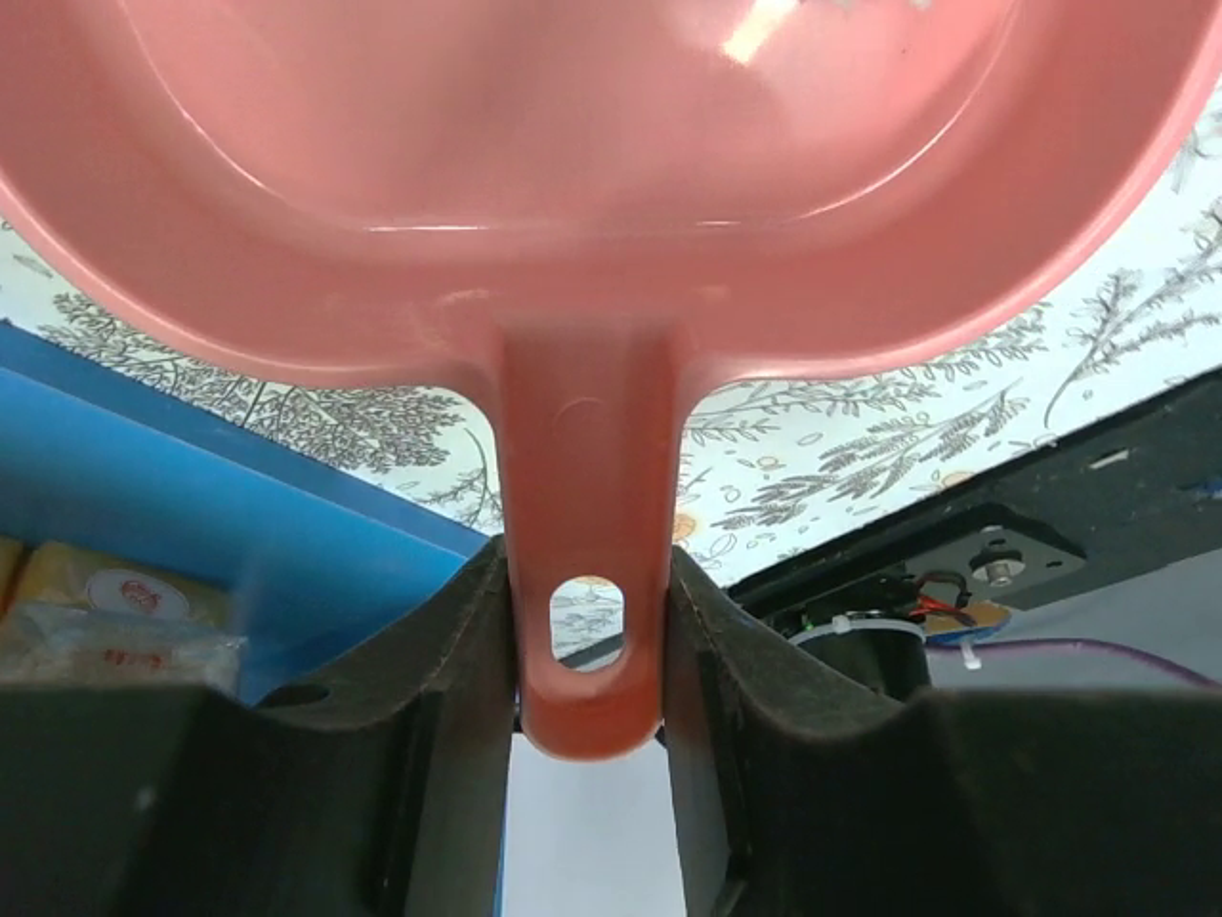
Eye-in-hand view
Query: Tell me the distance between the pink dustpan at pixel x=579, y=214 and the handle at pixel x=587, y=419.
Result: 3.5 cm.
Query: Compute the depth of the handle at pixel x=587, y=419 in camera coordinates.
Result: 11.0 cm.
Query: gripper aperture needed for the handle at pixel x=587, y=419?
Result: 2.6 cm.
